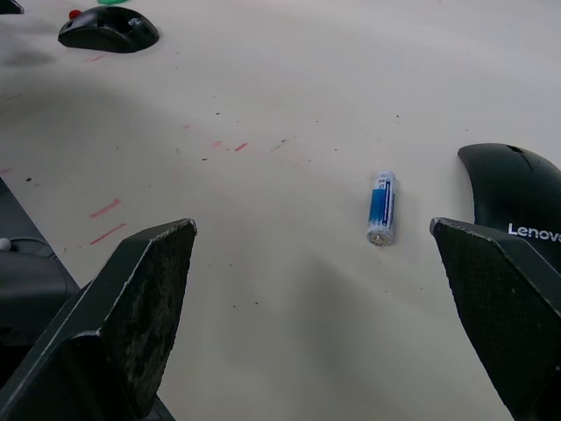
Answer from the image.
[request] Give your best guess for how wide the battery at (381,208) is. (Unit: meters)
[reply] 0.013 m
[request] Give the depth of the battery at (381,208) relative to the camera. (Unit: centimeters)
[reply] 18.6 cm
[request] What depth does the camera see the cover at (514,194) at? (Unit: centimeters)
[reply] 17.9 cm
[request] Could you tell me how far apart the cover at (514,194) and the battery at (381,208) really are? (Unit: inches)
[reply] 2.7 in
